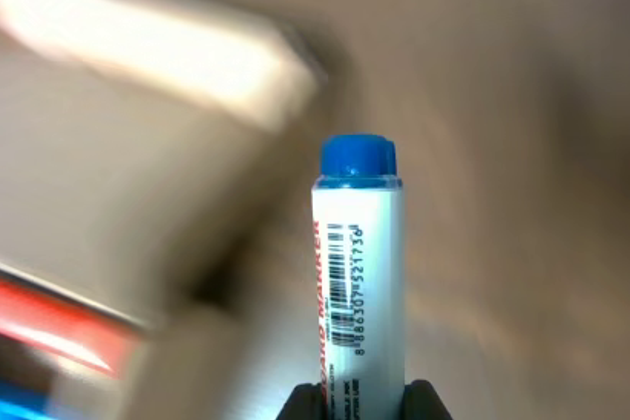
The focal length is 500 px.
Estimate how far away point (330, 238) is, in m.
0.07
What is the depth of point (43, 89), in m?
0.28
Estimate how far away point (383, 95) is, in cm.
25.5
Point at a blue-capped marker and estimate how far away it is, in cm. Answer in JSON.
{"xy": [357, 195], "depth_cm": 7.2}
